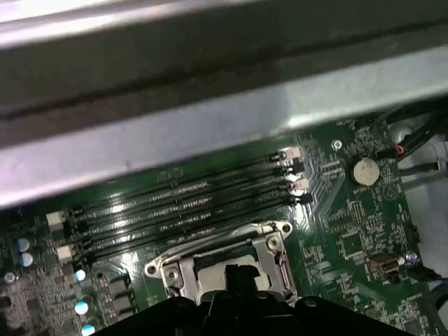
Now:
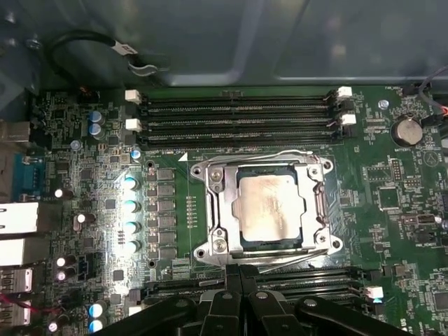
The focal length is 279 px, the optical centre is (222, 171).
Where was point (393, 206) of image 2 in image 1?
[358, 251]
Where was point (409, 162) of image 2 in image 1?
[369, 201]
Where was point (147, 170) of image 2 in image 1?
[98, 282]
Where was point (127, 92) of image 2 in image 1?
[48, 216]
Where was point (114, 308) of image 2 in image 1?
out of view
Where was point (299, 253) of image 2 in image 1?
hidden
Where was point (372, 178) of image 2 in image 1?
[333, 228]
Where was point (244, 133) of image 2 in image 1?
[193, 216]
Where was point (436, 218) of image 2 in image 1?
[399, 259]
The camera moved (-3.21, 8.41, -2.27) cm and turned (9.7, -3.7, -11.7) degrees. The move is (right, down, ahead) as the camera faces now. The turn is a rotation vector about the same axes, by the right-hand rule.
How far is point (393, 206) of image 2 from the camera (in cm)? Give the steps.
Match in image 1: (358, 251)
Lens distortion: small
With the camera's turn undone = (358, 251) rotated by (-9.7, 3.7, 11.7) degrees = (366, 341)
Disparity in y = 341 − 206 = 135 px
Pixels from centre = 341 − 171 = 170 px
Depth = (focal length × move down − pixels from centre × move ahead) / disparity = (279 × 8.41 − 170 × (-2.27)) / 135 = (2346.39 − (-385.9)) / 135 = 2732.29 / 135 = 20.2 cm
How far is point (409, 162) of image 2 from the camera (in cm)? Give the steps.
Match in image 1: (369, 201)
Lens distortion: small
With the camera's turn undone = (369, 201) rotated by (-9.7, 3.7, 11.7) degrees = (385, 286)
Disparity in y = 286 − 162 = 124 px
Pixels from centre = 286 − 171 = 115 px
Depth = (focal length × move down − pixels from centre × move ahead) / disparity = (279 × 8.41 − 115 × (-2.27)) / 124 = (2346.39 − (-261.05)) / 124 = 2607.44 / 124 = 21.0 cm
